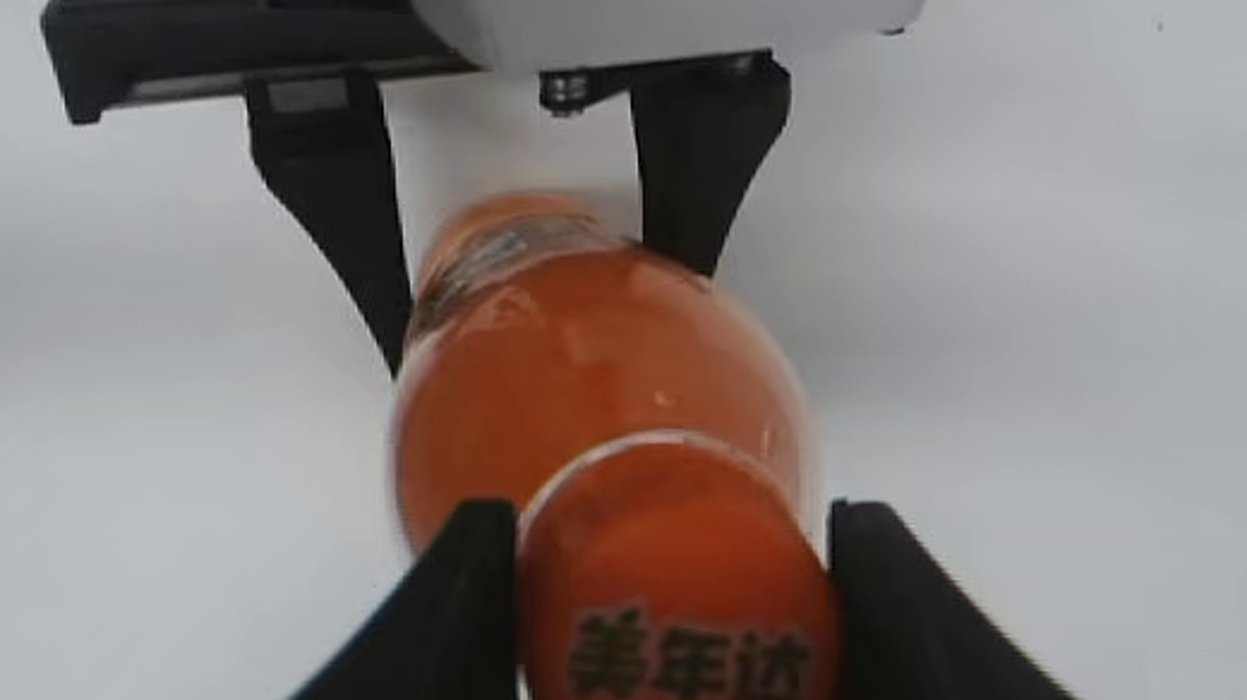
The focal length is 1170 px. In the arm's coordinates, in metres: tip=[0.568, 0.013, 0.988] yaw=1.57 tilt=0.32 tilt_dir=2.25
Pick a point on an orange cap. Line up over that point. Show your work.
Orange cap: at (679, 655)
Where the gripper would land: (677, 598)
Offset right in the image: about -0.005 m
Offset up in the image: about 0.002 m
Image right, in the arm's axes = (cos(yaw), sin(yaw)) = (cos(1.57), sin(1.57)) = (0.001, 1.000)
Image up, in the arm's axes = (-sin(yaw), cos(yaw)) = (-1.000, 0.001)
Move = offset right * image right + offset up * image up = -0.005 * (0.001, 1.000) + 0.002 * (-1.000, 0.001) = (-0.002, -0.005) m
Target = tip + move = (0.568, 0.013) + (-0.002, -0.005) = (0.566, 0.008) m
Distance to move = sqrt((-0.002)^2 + (-0.005)^2) = 0.005 m
Lined up to begin with (within 0.02 m)? 0.005 < 0.02, so yes
